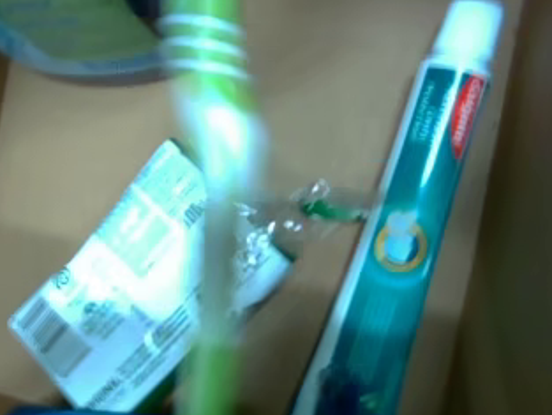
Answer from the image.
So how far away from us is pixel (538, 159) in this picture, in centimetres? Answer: 15.9 cm from the camera.
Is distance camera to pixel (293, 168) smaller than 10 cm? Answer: no
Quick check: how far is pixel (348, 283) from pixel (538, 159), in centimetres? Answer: That's roughly 6.3 cm.
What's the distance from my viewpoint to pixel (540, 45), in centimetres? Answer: It's roughly 18.2 cm from the lens.
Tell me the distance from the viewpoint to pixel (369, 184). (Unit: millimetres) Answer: About 203 mm.
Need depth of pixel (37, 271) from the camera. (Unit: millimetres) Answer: Around 209 mm.
